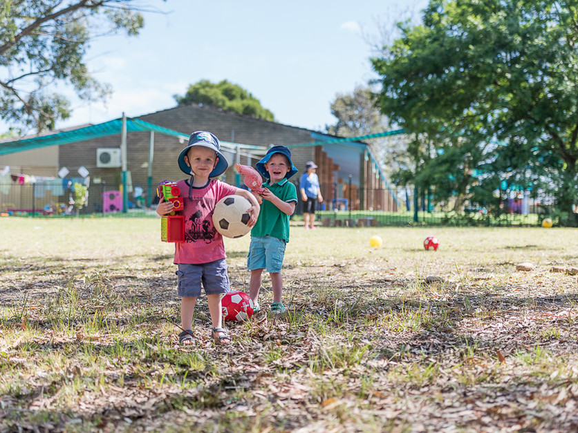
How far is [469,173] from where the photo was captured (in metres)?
18.1

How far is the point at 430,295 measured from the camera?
494 centimetres

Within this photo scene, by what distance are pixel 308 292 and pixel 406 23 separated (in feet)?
57.3

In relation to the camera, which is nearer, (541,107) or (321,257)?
(321,257)

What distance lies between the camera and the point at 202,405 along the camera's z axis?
8.07 ft

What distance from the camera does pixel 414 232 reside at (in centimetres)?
1476

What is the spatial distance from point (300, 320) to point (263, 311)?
0.52 metres

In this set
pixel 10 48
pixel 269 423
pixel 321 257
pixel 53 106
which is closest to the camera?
pixel 269 423

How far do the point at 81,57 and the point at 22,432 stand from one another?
55.6ft

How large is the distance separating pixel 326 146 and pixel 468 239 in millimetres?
20076

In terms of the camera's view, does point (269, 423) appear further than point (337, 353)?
No

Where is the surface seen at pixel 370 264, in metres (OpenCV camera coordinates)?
(1.07, 0.63, 7.40)

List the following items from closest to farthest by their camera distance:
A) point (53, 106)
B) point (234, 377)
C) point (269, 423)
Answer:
point (269, 423) < point (234, 377) < point (53, 106)

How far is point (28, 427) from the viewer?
7.42ft

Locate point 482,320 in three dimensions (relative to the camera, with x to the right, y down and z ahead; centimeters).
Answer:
(136, 73, 397)

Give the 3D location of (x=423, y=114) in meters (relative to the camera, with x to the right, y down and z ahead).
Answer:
(4.49, -3.40, 18.88)

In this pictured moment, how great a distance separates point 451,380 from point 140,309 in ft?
8.79

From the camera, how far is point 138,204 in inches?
1118

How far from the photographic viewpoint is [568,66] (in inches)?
652

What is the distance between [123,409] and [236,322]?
1.66 meters

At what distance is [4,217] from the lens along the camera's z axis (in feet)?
78.6

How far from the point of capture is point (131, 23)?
16469 millimetres
